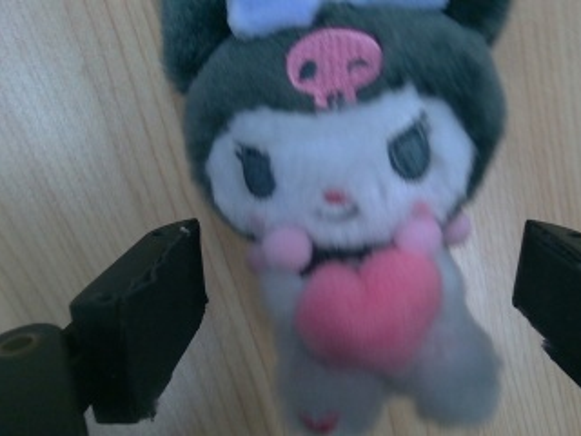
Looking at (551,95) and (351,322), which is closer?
(351,322)

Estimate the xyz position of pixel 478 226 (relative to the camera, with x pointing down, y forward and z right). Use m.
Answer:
(0.003, 0.126, 0.063)

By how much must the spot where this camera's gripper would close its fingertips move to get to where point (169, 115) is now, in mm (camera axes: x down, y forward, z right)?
(-38, 12, -55)

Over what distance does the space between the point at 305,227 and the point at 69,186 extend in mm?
89

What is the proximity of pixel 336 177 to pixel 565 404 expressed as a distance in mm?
134

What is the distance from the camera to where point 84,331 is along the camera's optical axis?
6.6 cm

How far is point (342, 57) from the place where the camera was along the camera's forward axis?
8.0 centimetres

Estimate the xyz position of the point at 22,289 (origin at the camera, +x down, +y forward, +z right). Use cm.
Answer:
(2.2, 12.9, -8.3)

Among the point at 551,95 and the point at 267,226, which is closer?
the point at 267,226

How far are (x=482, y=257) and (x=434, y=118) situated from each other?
0.076m

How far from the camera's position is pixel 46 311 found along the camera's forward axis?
13.0cm

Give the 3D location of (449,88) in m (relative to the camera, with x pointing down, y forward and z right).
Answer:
(-0.025, 0.074, 0.031)

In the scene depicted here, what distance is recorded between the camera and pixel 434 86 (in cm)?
7.7

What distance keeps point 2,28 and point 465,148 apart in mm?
132

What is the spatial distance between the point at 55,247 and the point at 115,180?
0.092 ft

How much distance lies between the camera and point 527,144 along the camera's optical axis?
123 millimetres

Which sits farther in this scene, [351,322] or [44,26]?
[44,26]

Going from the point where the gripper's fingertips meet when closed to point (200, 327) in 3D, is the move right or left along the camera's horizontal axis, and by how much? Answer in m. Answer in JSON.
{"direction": "left", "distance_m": 0.047}

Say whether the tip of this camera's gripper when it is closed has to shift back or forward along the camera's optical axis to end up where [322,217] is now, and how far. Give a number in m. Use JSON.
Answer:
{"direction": "back", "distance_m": 0.041}

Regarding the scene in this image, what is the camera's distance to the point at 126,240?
127 mm

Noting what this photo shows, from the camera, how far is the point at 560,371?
0.431 ft

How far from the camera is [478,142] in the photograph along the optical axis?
0.070m

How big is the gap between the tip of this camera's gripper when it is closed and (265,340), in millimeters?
47

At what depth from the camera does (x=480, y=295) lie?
0.129 meters
